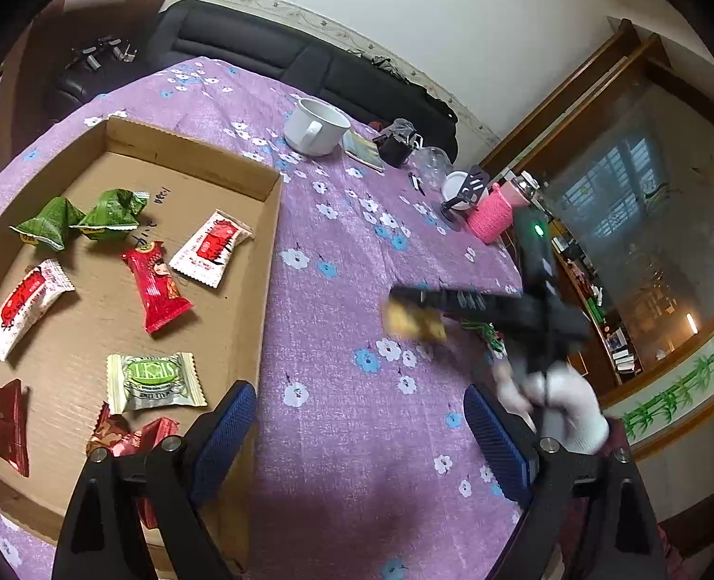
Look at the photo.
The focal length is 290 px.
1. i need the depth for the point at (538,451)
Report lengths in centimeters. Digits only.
6.3
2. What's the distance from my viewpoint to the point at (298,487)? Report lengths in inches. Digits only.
5.7
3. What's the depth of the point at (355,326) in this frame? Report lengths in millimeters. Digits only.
253
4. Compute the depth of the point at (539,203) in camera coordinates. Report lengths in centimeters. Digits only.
131.5
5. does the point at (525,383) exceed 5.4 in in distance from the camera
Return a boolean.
True
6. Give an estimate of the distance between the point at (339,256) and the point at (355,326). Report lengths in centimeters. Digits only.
7.9
